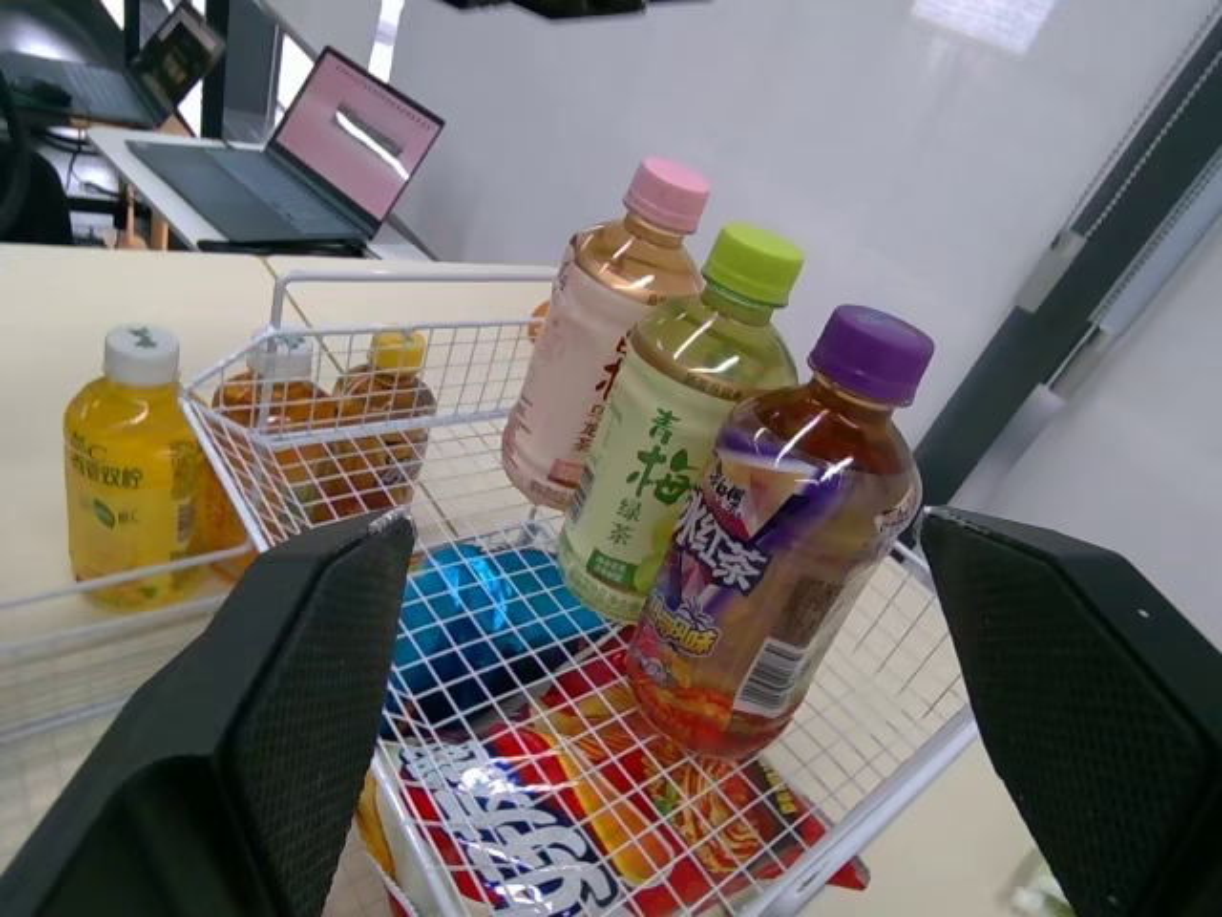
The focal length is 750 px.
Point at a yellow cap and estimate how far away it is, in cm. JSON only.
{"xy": [396, 352], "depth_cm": 40.2}
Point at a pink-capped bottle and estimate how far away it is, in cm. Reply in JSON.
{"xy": [631, 266], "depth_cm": 28.7}
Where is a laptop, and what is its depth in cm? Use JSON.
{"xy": [346, 151], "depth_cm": 119.3}
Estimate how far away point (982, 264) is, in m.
0.736
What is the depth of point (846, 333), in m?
0.198
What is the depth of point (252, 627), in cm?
6.6
